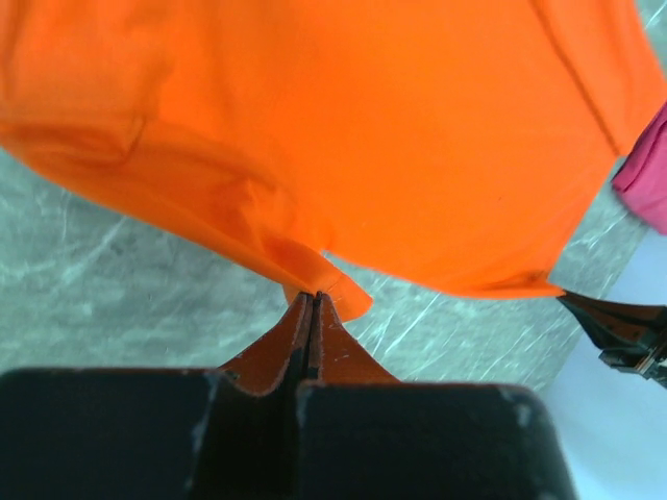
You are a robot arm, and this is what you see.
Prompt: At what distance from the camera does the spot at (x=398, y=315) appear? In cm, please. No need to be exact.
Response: I'd say 41 cm.

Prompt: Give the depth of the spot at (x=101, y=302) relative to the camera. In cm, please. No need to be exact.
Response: Close to 24 cm.

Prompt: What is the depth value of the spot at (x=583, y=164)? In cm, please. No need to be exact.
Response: It's roughly 47 cm from the lens.

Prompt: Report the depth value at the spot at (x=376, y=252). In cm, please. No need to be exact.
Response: Maybe 35 cm.

